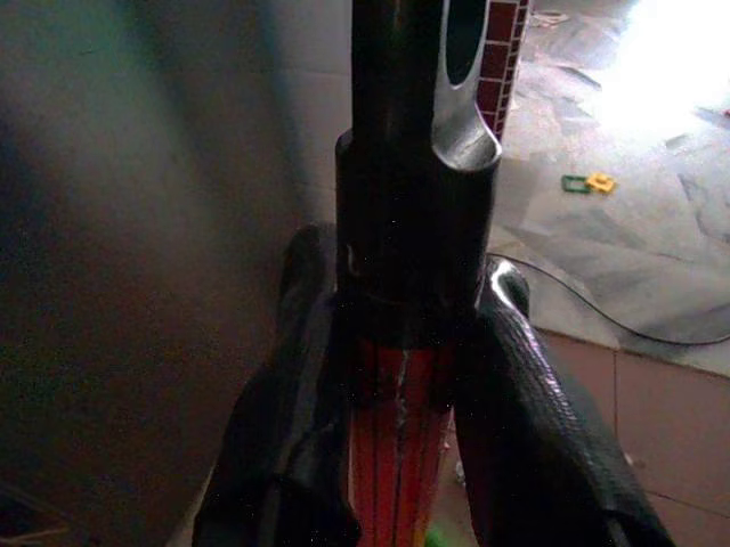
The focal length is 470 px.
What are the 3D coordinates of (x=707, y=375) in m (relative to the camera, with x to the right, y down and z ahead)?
(0.653, 0.200, 0.892)

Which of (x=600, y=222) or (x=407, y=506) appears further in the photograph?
(x=600, y=222)

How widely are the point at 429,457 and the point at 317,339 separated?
0.05m

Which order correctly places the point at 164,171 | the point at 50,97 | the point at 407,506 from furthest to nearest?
the point at 164,171, the point at 50,97, the point at 407,506

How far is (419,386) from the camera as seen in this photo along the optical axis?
0.08 metres

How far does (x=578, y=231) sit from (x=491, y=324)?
1.21m

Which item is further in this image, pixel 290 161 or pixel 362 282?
pixel 290 161

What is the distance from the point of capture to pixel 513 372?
6.9cm

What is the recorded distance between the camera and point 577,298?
1.03 m

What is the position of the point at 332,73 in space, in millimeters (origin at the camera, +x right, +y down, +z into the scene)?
(-57, -314, 733)

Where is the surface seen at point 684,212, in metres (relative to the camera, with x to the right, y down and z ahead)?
(0.824, -0.155, 1.205)

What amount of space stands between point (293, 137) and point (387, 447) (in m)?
0.82

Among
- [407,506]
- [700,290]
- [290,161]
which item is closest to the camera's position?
[407,506]

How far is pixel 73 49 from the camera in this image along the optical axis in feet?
1.30

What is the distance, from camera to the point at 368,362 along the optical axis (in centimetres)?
8.1

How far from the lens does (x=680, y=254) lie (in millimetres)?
1105

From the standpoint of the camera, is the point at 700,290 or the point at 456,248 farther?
the point at 700,290

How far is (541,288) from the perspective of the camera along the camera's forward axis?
105.2 cm

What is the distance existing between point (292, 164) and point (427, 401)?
0.80 meters

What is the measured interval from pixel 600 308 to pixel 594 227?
26.7 cm

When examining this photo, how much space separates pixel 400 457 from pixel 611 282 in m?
1.10

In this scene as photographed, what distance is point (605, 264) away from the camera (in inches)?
43.02

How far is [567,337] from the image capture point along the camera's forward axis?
0.96m
